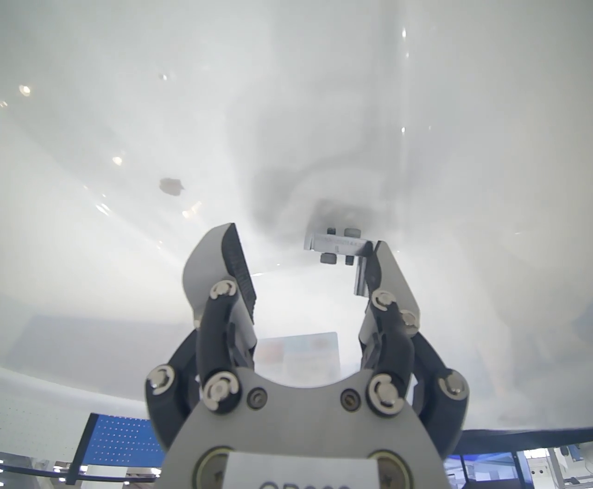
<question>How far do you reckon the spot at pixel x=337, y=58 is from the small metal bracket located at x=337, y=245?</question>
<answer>around 8.3 cm</answer>
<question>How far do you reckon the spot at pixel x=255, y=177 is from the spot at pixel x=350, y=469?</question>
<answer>around 11.2 cm</answer>
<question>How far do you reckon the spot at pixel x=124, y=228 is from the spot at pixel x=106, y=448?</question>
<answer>around 203.0 cm</answer>
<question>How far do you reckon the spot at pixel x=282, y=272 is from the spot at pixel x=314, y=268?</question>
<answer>around 2.5 cm</answer>
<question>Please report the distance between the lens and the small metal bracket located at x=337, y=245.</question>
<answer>around 12.5 cm</answer>
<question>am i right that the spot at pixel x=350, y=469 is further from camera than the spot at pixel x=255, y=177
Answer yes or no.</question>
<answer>no</answer>
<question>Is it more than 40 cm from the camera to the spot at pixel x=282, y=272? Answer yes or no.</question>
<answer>no</answer>
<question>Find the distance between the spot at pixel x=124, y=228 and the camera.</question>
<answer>around 14.2 cm</answer>
